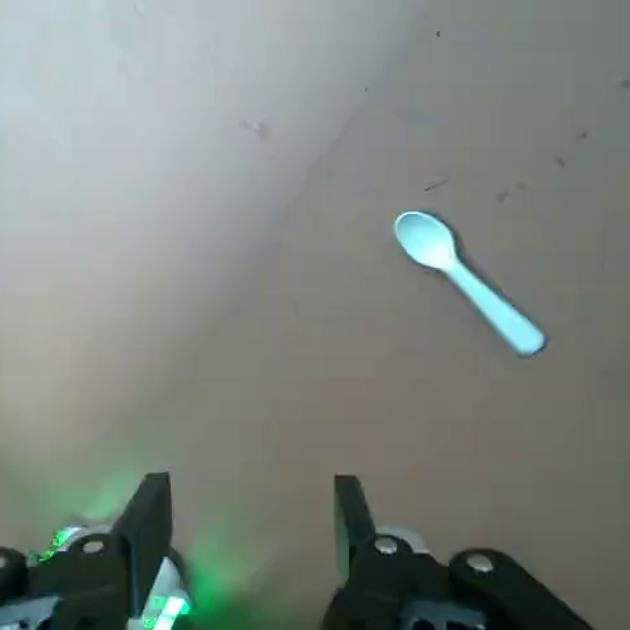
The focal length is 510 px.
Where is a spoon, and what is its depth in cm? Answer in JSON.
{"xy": [425, 236], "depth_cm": 38.9}
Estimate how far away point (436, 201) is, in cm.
37.9
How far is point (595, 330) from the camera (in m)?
0.390
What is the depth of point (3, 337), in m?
0.550
